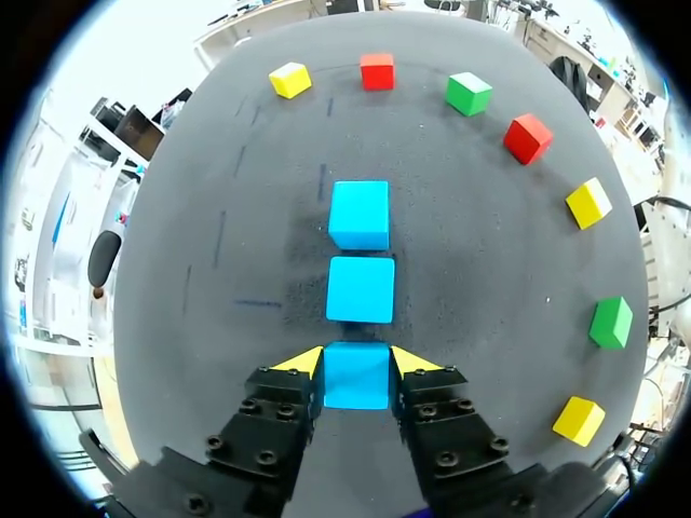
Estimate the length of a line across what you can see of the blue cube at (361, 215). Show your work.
True span: about 2.9 cm
Endpoints: (330, 215), (388, 215)
Apparent span = 388 - 330 = 58 px
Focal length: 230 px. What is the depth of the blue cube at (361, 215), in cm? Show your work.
Depth = focal length * true span / apparent span = 230 * 2.9 / 58 = 11.5 cm
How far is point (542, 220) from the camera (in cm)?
12.6
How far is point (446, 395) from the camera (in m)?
0.06
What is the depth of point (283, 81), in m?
0.16
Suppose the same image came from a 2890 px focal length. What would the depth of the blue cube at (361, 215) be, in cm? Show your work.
Depth = focal length * true span / apparent span = 2890 * 2.9 / 58 = 144.5 cm
